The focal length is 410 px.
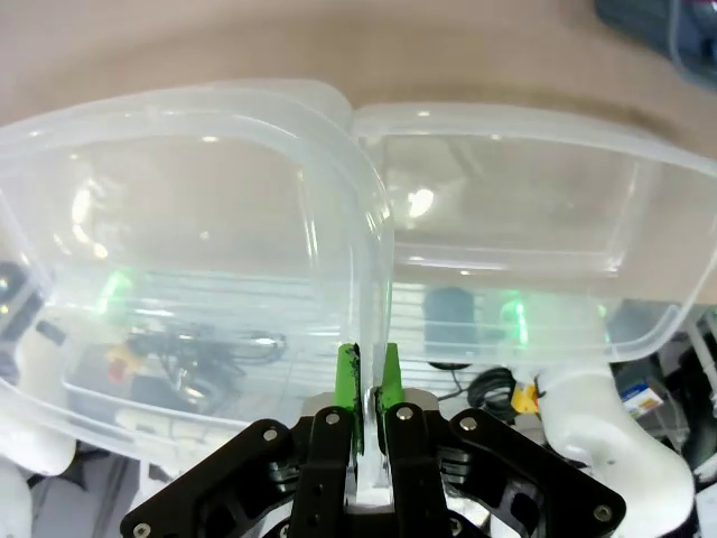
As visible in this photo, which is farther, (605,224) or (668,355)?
(668,355)

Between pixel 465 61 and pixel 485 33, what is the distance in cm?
2.8

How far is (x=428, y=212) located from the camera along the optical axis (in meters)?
0.362

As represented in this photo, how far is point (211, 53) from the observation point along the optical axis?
277mm

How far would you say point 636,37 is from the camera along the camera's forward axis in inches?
8.83

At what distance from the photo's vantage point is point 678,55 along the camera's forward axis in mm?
222

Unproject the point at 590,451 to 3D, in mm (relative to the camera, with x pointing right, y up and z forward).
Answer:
(280, -210, 403)

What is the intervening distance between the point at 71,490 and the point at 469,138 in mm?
3481

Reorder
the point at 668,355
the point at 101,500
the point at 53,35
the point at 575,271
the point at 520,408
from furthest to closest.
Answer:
the point at 101,500 > the point at 668,355 > the point at 520,408 > the point at 575,271 > the point at 53,35

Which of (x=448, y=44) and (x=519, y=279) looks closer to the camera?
(x=448, y=44)

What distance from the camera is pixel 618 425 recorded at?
0.392m

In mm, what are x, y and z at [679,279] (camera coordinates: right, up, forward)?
(379, -3, 375)

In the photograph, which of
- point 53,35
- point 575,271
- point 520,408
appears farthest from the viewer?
point 520,408

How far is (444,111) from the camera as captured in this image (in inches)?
11.60

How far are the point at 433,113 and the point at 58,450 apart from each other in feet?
2.109

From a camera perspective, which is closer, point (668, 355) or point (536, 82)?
point (536, 82)

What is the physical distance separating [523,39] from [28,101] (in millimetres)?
480

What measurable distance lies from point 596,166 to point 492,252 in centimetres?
13.3

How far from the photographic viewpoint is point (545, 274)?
1.293 feet

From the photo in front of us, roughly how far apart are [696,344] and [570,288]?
1555 mm

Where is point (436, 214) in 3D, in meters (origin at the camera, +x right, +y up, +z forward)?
(0.070, 0.057, 0.364)

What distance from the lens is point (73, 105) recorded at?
30.7 cm

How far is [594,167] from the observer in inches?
12.16
